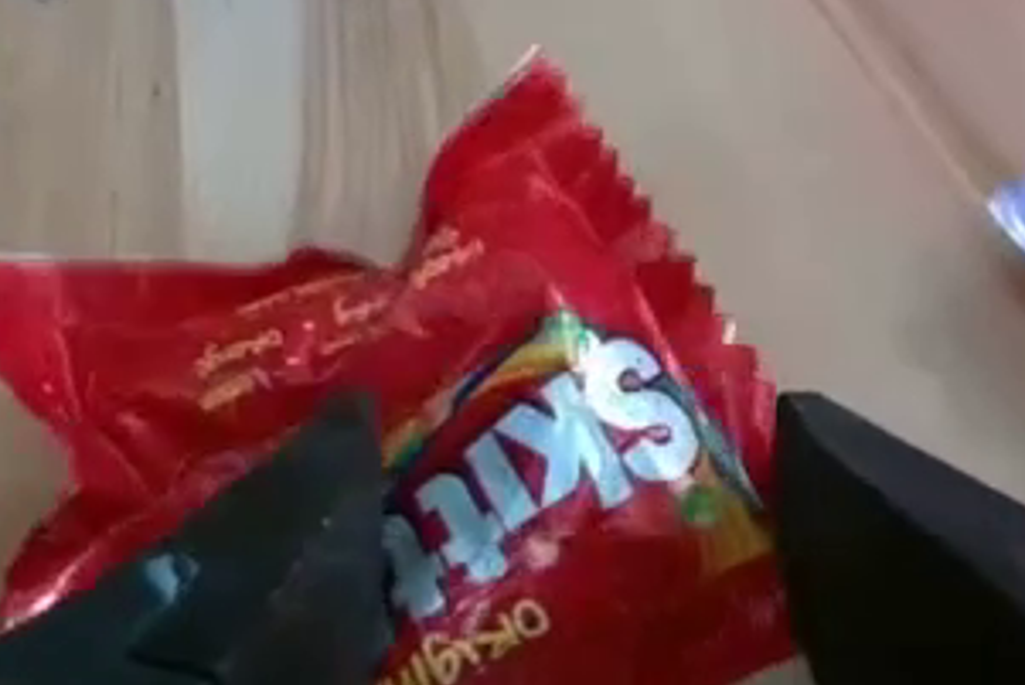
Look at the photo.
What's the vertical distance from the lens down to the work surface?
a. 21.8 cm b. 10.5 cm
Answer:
b
